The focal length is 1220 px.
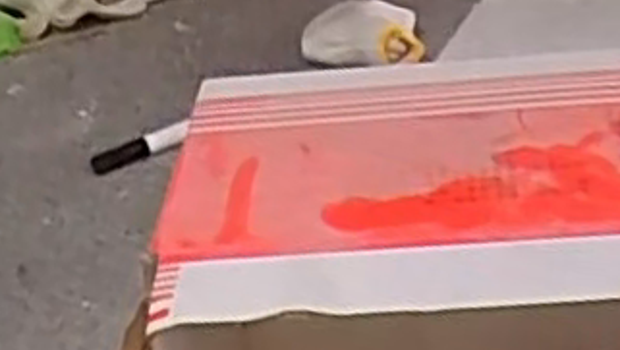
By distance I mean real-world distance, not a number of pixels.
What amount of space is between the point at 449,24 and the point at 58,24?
1.171ft

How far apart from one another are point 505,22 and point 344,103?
638 millimetres

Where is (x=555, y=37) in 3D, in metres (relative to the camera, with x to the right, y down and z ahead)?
(0.206, -0.115, 1.016)

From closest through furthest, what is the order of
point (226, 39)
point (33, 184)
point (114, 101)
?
point (33, 184)
point (114, 101)
point (226, 39)

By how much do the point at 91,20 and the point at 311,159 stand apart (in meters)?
0.78

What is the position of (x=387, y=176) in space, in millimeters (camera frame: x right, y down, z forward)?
(25, 1, 389)

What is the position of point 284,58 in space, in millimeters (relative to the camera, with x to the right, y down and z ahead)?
(-23, -105, 1102)

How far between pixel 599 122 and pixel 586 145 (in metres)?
0.01

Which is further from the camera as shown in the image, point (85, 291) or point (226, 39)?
point (226, 39)

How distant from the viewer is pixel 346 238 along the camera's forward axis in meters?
0.36

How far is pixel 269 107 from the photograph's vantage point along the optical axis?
434 mm

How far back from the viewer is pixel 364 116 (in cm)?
42.3

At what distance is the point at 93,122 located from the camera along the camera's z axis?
0.98m

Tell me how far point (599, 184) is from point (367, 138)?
0.08 meters

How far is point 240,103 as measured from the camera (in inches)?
17.38

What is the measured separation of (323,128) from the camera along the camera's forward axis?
416mm

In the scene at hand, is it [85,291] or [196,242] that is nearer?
[196,242]

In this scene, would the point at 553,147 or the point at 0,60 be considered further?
the point at 0,60

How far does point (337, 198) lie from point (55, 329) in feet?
1.41

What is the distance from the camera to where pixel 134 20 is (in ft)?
3.74

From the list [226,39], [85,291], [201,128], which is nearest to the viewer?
[201,128]

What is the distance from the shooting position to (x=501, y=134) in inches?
15.65

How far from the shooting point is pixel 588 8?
104.8 cm
